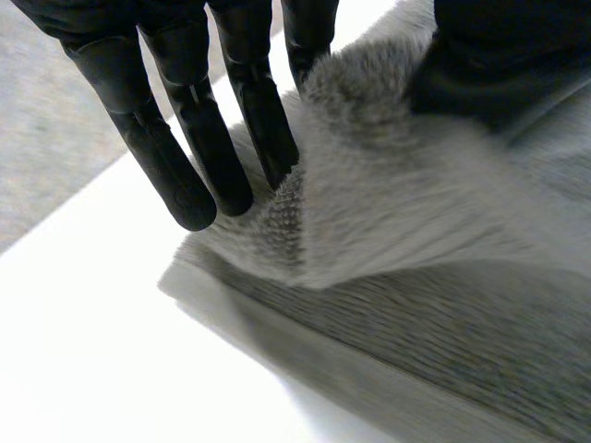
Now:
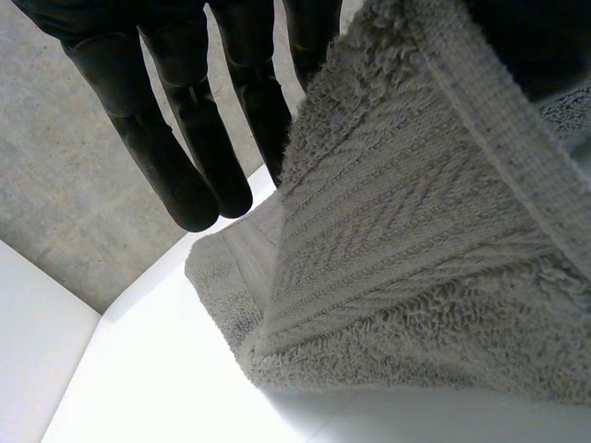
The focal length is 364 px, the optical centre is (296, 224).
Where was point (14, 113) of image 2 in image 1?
out of view
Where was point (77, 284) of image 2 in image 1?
out of view
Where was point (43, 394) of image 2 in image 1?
out of view
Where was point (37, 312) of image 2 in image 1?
out of view
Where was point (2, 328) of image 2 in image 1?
out of view
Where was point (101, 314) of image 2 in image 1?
out of view
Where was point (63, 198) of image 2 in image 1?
out of view
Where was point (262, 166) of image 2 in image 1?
[114, 168]
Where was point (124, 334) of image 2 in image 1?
out of view
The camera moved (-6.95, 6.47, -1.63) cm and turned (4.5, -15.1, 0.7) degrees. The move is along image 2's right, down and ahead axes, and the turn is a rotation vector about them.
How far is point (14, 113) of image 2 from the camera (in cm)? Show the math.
In image 1: out of view, so can't triangulate
Depth ≈ 53.8 cm
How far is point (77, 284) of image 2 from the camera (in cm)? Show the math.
In image 1: out of view, so can't triangulate
Depth ≈ 62.2 cm
